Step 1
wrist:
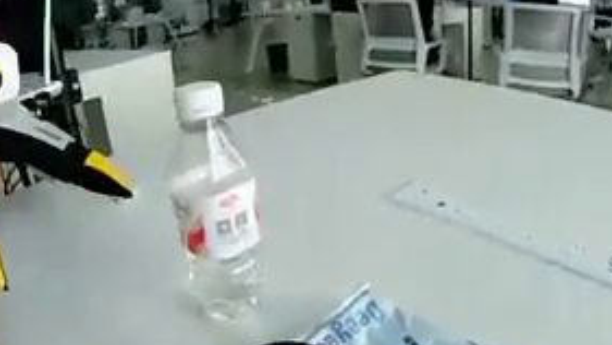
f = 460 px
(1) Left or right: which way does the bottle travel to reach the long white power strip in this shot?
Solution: Right
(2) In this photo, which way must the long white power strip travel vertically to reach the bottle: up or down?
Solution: Up
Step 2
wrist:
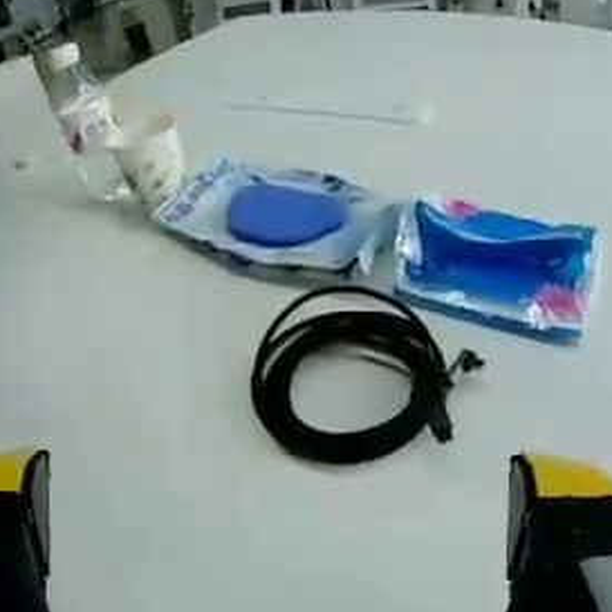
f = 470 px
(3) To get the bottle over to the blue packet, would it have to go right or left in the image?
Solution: Right
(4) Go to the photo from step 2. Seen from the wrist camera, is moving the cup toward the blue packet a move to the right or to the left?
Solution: Right
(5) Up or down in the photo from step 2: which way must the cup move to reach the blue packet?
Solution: Down
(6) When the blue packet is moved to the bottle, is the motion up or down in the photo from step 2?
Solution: Up
